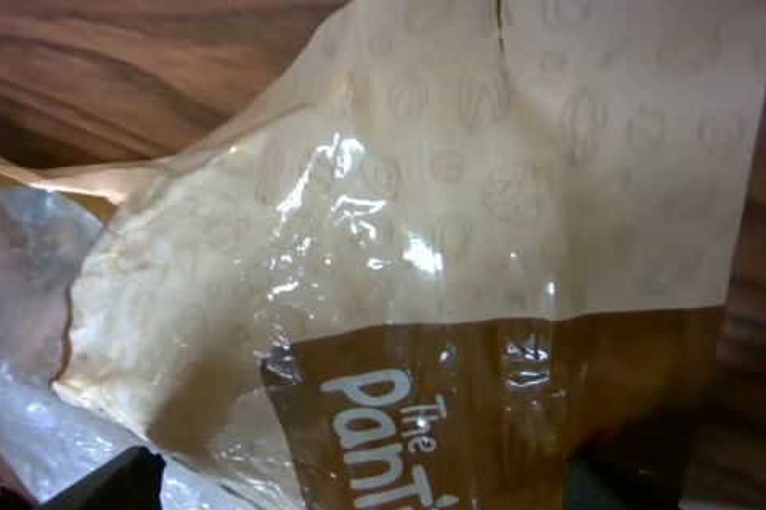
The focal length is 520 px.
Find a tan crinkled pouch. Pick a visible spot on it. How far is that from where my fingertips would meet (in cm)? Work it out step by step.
Where the fingertips would meet: pixel (376, 477), depth ≈ 9.5 cm
Tan crinkled pouch: pixel (399, 289), depth ≈ 7.8 cm
Ahead = object depth − fingertip depth = 7.8 − 9.5 = -1.7 cm
Right of the fingertips ≈ 0.3 cm
Down from the fingertips ≈ -3.4 cm
Total distance = √(ahead² + right² + down²) = √((-1.7)² + 0.3² + (-3.4)²) = 3.8 cm
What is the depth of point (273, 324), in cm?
8.8
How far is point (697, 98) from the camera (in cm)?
6.0
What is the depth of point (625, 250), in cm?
7.2
